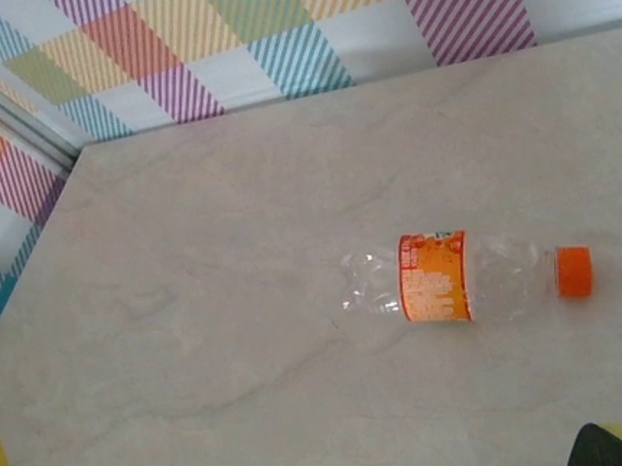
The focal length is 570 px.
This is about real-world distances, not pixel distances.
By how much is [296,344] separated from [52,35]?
1.530ft

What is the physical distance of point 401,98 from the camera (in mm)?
534

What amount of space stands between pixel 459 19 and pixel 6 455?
2.023 ft

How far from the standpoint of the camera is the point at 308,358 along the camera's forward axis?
44.1 cm

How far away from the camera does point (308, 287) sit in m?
0.48

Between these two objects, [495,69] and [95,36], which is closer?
[495,69]

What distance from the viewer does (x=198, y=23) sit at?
568 mm

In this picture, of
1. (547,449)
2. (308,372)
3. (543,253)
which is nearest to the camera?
(547,449)

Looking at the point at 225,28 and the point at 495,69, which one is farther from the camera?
the point at 225,28

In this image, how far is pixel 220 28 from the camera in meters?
0.57

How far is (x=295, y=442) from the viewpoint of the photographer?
41.0 centimetres

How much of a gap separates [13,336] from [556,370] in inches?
24.26

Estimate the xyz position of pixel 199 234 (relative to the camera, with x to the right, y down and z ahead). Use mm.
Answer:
(-116, 2, 588)

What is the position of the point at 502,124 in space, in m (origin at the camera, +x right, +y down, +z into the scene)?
(0.151, -0.085, 0.458)

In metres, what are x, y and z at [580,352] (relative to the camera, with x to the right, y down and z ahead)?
(0.160, 0.071, 0.344)

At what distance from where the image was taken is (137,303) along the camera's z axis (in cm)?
58.4

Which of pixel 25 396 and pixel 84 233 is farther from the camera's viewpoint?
pixel 84 233

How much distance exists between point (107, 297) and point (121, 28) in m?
0.29

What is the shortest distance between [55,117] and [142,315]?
39.1 centimetres

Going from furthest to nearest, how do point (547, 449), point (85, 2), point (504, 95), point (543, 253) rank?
1. point (85, 2)
2. point (504, 95)
3. point (543, 253)
4. point (547, 449)

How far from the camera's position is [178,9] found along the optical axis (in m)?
0.56

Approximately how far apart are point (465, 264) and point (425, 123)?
188mm

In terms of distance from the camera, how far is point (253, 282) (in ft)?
1.69
